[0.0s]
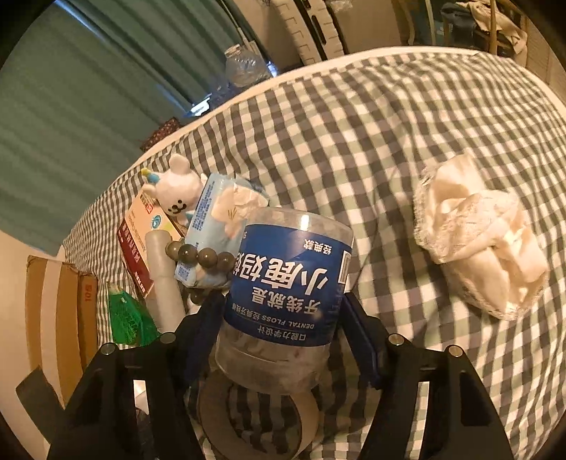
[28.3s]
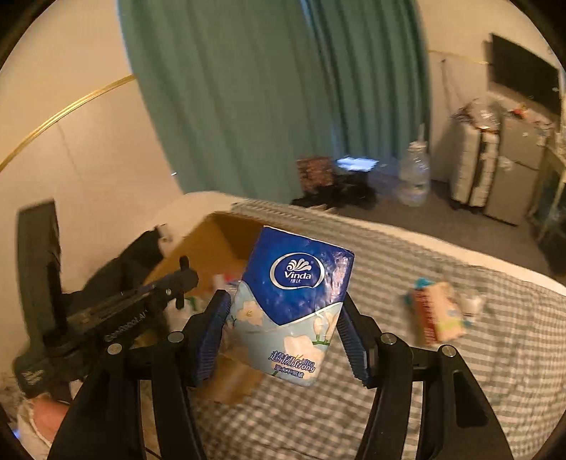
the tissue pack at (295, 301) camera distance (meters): 0.096
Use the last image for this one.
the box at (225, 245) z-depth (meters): 0.443
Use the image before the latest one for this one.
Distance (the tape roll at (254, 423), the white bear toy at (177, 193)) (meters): 0.197
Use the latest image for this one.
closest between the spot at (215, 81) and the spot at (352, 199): spot at (215, 81)
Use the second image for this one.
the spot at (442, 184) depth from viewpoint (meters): 1.512
